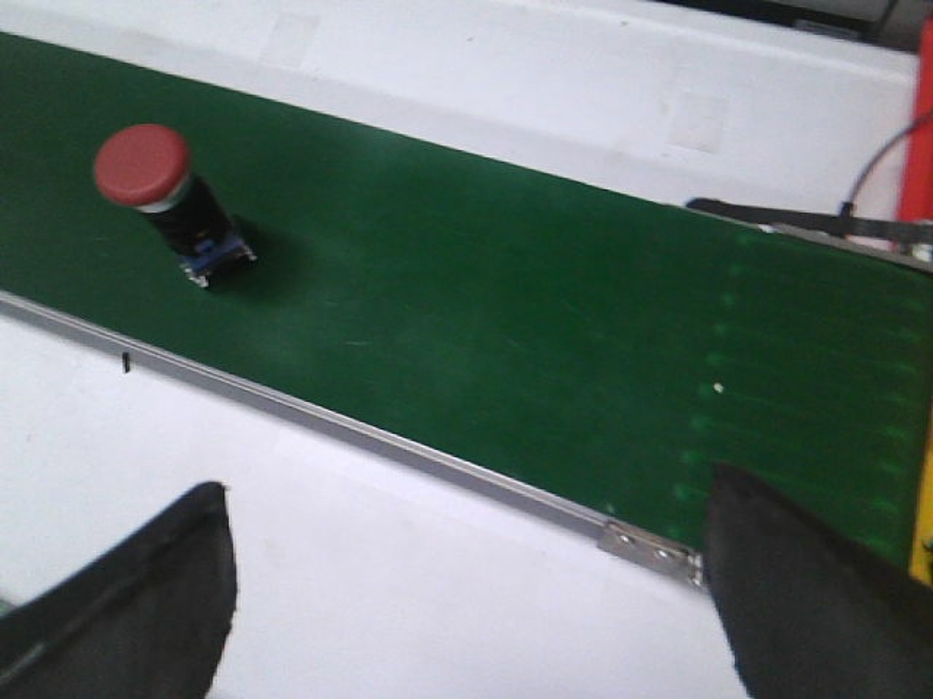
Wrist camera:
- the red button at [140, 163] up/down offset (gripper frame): up: 36 mm
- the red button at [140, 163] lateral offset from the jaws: left: 123 mm
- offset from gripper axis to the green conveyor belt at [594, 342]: right: 54 mm, down: 45 mm
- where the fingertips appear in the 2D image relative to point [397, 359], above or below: below
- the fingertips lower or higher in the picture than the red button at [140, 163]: lower
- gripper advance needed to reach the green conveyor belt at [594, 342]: 199 mm
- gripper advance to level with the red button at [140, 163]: 174 mm
